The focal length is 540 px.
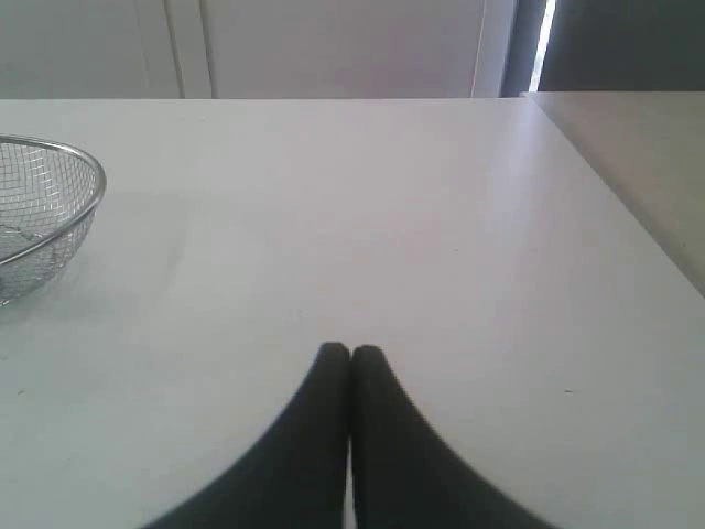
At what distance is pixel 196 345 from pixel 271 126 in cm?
36.1

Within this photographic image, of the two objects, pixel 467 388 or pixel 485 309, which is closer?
pixel 467 388

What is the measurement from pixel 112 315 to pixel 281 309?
0.117m

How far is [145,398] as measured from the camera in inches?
12.60

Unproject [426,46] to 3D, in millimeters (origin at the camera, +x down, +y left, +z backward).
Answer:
(-343, -133, -961)

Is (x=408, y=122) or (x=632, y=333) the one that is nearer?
(x=632, y=333)

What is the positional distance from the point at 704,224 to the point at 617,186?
8.2 cm

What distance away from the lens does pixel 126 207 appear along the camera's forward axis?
0.500 metres

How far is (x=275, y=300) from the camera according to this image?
38.9 cm

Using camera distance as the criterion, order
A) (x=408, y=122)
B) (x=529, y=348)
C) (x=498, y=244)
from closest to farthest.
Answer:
(x=529, y=348)
(x=498, y=244)
(x=408, y=122)

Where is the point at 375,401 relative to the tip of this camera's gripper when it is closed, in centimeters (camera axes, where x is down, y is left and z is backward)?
(-0.7, -0.2, 2.9)

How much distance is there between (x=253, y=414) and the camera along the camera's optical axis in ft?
1.011

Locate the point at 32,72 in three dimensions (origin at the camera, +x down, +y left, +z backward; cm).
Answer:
(-29.6, 55.7, -95.7)

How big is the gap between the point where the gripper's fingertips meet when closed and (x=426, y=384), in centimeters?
21.4

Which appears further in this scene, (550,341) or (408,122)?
(408,122)

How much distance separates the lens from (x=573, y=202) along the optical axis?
0.493m

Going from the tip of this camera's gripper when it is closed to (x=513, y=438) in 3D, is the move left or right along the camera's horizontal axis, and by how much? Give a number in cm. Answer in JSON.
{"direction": "right", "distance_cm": 8.6}

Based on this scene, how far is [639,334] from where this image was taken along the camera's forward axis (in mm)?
355

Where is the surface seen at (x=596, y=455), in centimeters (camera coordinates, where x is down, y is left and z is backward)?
(11.1, -12.7, -28.4)

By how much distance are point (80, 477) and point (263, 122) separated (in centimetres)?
46.5

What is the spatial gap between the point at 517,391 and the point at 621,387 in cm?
6.1

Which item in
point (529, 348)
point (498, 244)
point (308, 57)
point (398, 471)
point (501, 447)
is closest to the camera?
point (398, 471)

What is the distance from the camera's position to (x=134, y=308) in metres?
0.386

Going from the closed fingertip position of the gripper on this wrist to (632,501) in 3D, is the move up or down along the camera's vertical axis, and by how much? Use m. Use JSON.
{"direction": "down", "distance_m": 0.091}

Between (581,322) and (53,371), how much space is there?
0.340 meters

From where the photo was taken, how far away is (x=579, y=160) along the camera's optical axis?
1.837ft

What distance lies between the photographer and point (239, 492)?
6.5 centimetres
